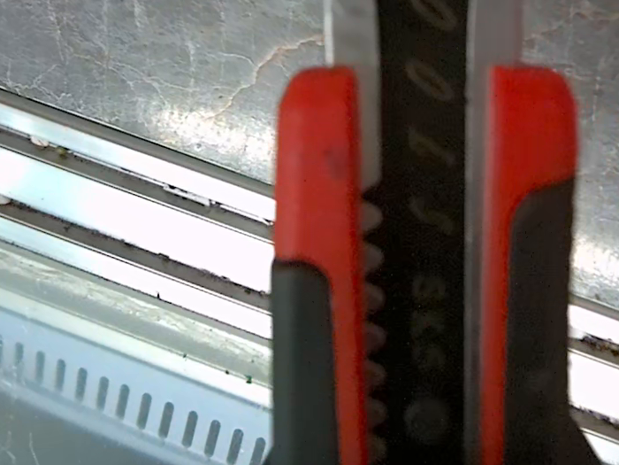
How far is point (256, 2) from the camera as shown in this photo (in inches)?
9.29

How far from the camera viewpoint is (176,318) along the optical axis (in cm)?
29.1

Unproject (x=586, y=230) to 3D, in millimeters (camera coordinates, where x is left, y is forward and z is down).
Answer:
(-110, 225, 0)

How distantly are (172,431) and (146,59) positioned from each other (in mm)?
159

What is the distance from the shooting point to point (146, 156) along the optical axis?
0.27 m

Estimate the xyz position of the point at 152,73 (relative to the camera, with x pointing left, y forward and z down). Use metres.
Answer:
(0.064, 0.259, -0.063)

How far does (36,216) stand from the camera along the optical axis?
305 millimetres

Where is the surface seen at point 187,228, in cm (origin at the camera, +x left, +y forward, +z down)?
(5.0, 27.8, -0.4)

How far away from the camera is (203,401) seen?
300 millimetres

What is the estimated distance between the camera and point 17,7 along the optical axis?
26.9 centimetres

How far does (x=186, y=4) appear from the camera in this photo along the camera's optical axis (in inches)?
9.66

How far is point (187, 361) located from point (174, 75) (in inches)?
4.70

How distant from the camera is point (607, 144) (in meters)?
0.21

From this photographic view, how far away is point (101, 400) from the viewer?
316 millimetres

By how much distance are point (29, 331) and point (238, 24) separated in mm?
169

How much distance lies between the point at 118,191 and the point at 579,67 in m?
0.20
